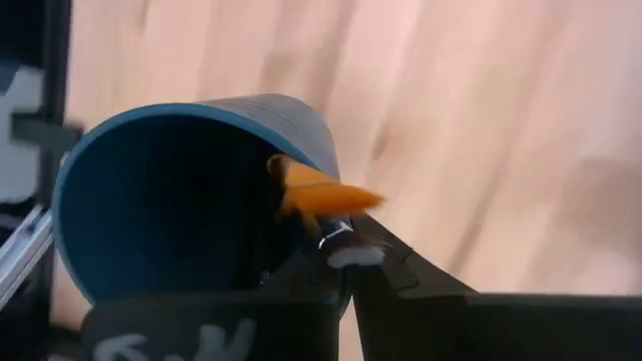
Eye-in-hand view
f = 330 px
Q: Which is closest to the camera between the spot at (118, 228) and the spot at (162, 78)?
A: It's the spot at (118, 228).
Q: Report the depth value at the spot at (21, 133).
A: The depth is 255 mm.
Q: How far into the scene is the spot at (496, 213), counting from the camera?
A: Somewhere near 240 mm.
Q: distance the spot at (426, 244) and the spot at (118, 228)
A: Just about 208 mm.
